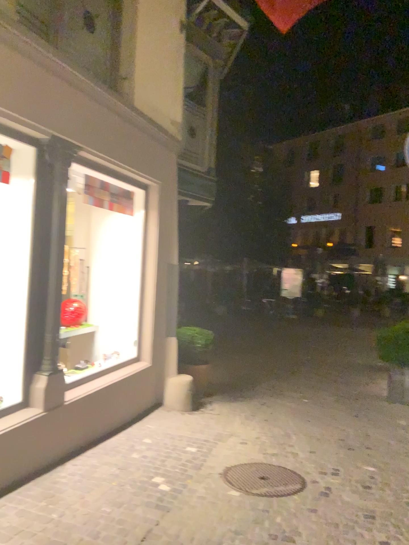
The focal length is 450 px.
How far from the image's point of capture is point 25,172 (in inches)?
151

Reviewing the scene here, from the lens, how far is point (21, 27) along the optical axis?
323cm

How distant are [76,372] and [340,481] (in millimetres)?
2570

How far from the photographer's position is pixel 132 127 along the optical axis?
4711 millimetres

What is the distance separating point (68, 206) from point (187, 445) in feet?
8.67

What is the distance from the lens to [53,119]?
353 centimetres

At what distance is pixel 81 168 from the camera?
4105mm

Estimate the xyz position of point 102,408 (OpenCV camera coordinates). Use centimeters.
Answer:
(-100, 140, 447)

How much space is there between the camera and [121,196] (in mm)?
4969

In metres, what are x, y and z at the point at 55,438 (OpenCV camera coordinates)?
(-1.23, 1.43, 3.78)

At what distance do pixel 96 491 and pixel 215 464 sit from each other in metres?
1.18

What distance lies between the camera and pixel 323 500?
11.6 ft

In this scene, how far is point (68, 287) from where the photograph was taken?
3.94 meters

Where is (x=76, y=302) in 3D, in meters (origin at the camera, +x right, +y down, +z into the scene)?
(-1.12, 0.32, 4.01)

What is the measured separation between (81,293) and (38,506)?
1699 millimetres

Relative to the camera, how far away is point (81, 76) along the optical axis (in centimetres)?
384

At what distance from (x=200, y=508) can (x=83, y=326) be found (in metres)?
1.81
